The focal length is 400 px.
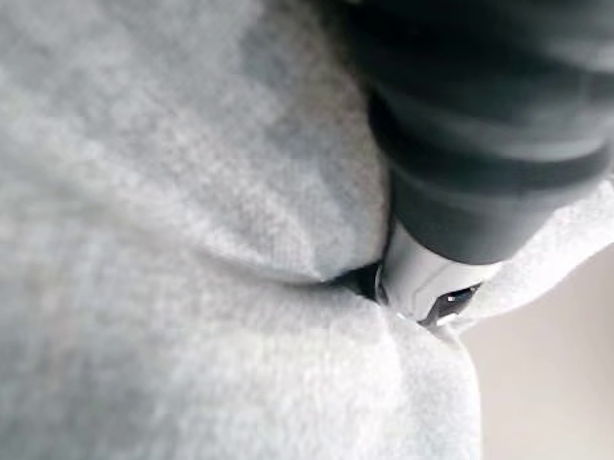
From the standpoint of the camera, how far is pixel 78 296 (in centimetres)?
8.1

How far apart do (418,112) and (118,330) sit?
7.0 cm

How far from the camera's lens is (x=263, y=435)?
0.277 ft

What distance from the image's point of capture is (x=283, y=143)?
88mm

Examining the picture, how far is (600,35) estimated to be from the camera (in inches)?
2.21

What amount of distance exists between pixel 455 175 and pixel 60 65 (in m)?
0.073

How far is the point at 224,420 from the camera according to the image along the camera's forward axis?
8.3cm

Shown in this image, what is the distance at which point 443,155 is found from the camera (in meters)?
0.074

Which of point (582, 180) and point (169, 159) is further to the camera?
point (169, 159)

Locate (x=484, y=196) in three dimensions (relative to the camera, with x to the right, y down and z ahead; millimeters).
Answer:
(32, -6, 69)

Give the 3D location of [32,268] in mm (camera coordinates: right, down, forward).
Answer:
(-49, 7, 79)

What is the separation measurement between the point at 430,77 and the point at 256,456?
0.080 m

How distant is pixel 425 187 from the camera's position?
2.94 inches

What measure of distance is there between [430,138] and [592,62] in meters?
0.028

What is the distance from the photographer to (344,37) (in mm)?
82

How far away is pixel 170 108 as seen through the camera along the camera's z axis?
82 millimetres

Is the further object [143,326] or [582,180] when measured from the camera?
[143,326]

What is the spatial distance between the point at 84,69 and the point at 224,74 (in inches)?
0.95

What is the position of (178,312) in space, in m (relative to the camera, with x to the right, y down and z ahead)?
(-0.026, 0.017, 0.087)
